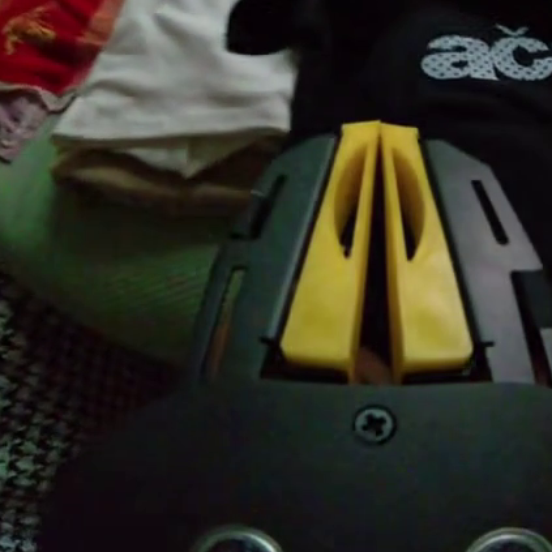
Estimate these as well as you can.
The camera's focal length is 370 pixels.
Tell which is farther away: the surface at (539,129) or the surface at (123,308). surface at (123,308)
how far is it the surface at (123,308) to the surface at (146,320)
(Unit: millimeters) Leave out the unit. 30
What's the as-the-crow-flies distance from the surface at (539,129) to the surface at (487,38)? (Unit: millimeters) Leave out the unit. 154
Estimate the real-world distance between the surface at (71,162) and the surface at (199,24). (Unit: millimeters) Leave out the unit. 203
Distance of the surface at (487,38) from the lens? (Unit: millimeters) Leave out the unit. 317
depth from camera for the surface at (71,162)
(Unit: millimeters) Leave out the unit. 344
Is the surface at (146,320) more distant from the camera than 600 mm? Reply YES or NO. NO
